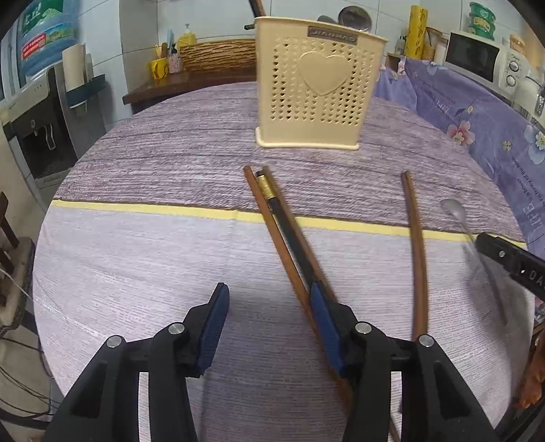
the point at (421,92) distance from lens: 0.725 metres.
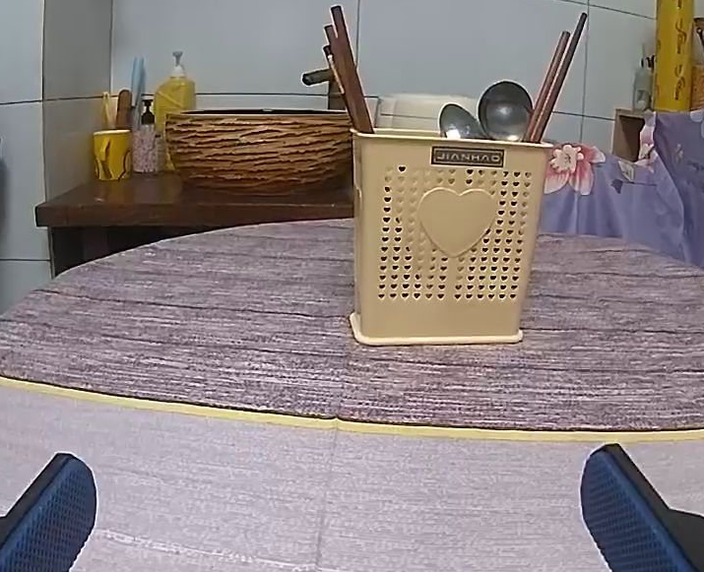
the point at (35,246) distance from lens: 1.025 metres.
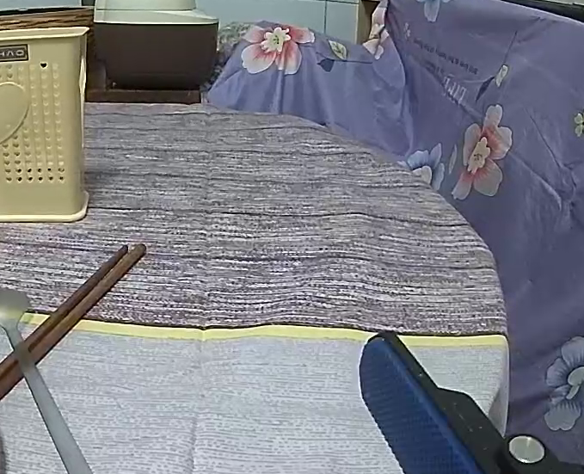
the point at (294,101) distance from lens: 0.943 metres.
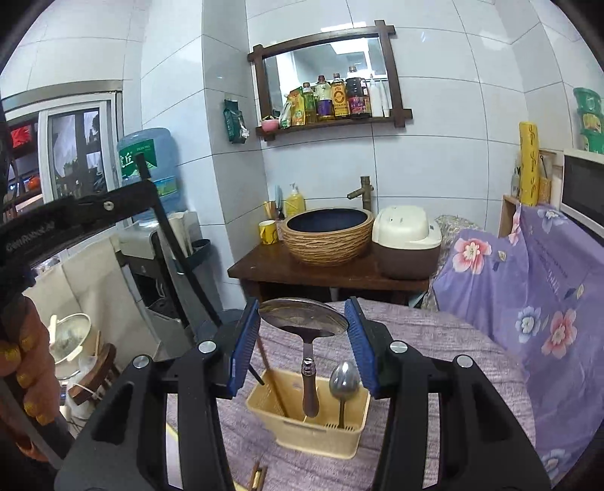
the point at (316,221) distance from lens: 1.078 metres.
